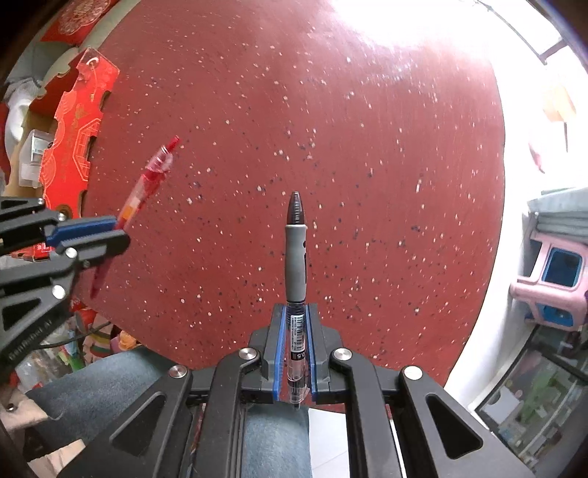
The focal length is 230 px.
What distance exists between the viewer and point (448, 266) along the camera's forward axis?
0.176 metres

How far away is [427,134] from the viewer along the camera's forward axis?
16.7cm

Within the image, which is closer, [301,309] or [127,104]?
[301,309]

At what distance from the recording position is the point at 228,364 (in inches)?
2.79

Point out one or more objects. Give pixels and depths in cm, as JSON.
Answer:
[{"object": "red pen", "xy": [146, 183], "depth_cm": 11.9}, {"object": "table", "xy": [367, 146], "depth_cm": 17.3}, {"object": "grey grip", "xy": [296, 265], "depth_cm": 10.6}]

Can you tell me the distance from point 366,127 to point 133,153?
0.240 meters

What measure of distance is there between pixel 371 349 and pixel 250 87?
27.0cm

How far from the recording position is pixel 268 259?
0.185 metres

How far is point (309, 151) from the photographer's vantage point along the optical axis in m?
0.176

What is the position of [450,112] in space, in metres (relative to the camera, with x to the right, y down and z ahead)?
(0.160, -0.144, 0.161)

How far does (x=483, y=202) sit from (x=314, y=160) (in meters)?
0.176

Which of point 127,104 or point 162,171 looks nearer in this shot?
point 162,171

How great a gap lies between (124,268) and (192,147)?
148mm

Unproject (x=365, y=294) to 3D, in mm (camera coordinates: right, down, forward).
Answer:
(58, 36, 183)

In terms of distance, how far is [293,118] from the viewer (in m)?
0.174

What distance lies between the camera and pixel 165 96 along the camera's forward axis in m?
0.176

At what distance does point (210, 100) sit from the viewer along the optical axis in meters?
0.176
